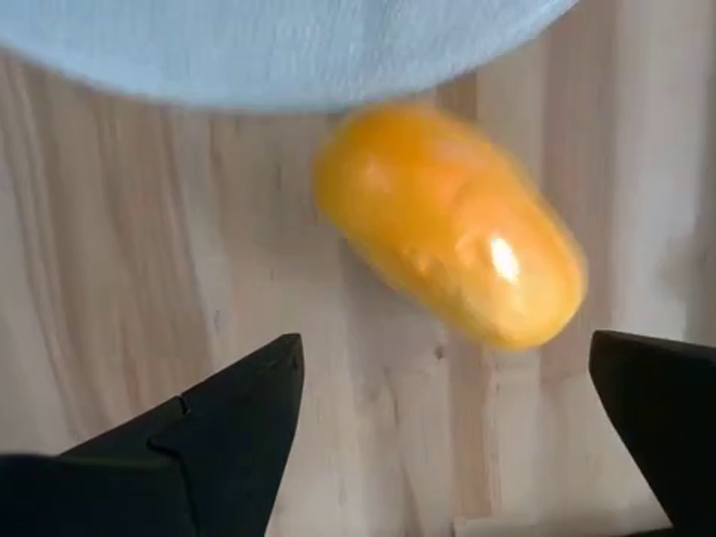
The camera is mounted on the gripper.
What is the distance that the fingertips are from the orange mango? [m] 0.052
